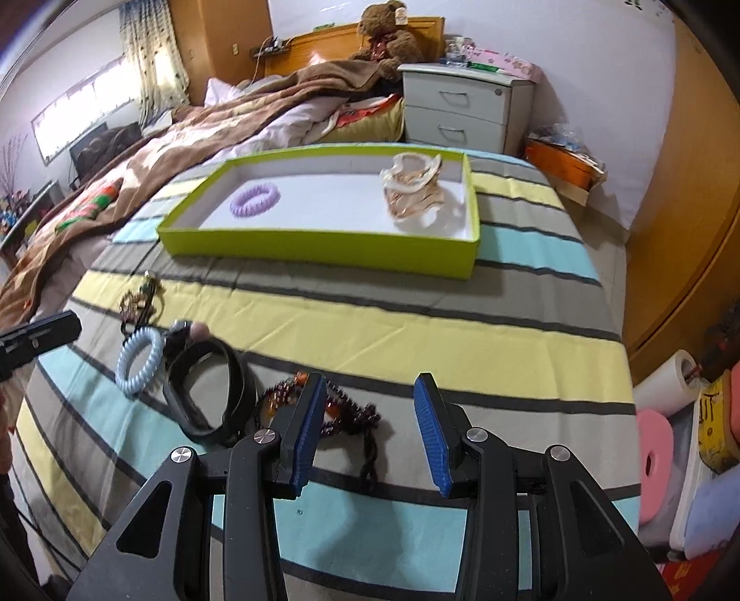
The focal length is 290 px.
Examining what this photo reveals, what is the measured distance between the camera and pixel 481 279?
18.0 cm

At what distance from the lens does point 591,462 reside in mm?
99

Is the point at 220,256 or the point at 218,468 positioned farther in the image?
the point at 220,256

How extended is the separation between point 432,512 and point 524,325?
0.118 metres

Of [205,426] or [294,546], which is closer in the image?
[294,546]

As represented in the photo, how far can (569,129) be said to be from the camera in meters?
0.731

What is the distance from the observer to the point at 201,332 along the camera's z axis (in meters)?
0.160

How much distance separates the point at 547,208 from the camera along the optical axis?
23.1cm

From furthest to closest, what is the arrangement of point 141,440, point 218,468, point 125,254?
point 125,254
point 141,440
point 218,468

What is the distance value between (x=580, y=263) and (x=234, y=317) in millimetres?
267

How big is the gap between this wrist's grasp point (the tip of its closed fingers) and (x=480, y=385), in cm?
5.8

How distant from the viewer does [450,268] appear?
175mm

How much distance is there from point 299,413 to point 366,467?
0.165ft

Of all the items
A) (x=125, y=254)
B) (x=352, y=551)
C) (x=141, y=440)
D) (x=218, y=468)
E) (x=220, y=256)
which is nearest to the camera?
(x=218, y=468)

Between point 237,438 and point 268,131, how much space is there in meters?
0.729

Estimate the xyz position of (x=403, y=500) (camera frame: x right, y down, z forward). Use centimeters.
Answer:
(1.6, 8.5, 10.6)

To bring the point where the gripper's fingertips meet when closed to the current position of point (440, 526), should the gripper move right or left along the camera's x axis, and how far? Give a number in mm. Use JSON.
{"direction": "right", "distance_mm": 31}

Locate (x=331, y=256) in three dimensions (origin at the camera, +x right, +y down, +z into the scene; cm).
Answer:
(-2.5, -3.7, 18.9)

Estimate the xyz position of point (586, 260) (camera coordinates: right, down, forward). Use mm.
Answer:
(183, -42, 185)

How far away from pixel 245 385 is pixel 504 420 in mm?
132

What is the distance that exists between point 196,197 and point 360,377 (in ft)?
0.870

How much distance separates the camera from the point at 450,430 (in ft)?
0.264

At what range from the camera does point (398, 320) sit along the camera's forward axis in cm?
16.6

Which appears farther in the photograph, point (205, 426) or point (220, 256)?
point (220, 256)

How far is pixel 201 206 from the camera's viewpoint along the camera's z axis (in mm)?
261

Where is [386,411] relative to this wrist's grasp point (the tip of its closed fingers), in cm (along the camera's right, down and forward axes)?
(0.8, 1.3, 0.5)

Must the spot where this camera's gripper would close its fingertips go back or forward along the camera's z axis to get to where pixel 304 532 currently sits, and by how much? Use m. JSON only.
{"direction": "back", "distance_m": 0.030}
